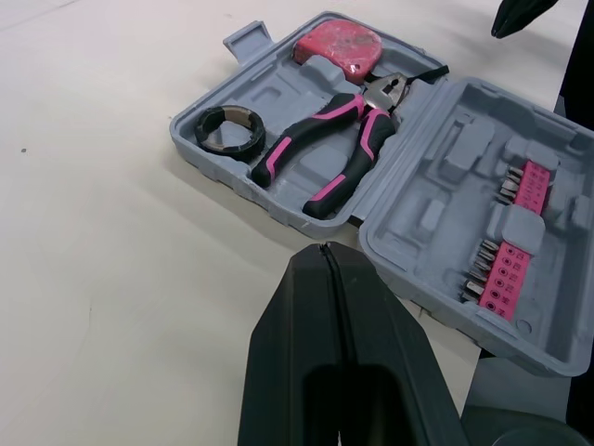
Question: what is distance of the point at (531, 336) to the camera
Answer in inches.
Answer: 6.9 in.

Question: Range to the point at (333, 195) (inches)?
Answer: 7.9 in.

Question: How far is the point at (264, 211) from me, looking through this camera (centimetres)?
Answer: 21.2 cm.

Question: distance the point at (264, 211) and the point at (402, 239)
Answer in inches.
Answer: 3.1 in.

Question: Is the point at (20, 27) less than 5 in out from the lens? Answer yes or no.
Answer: No.

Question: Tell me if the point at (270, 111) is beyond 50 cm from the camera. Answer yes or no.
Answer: No.

